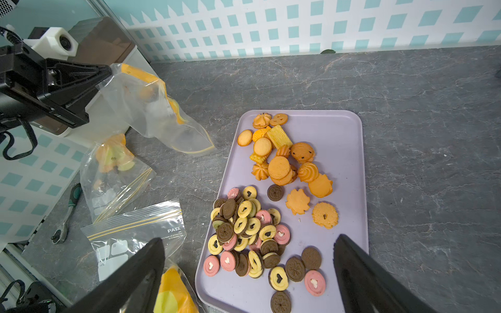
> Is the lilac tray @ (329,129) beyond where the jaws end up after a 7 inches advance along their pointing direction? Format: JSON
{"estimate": true}
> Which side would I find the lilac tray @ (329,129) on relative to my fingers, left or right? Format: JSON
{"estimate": "right"}
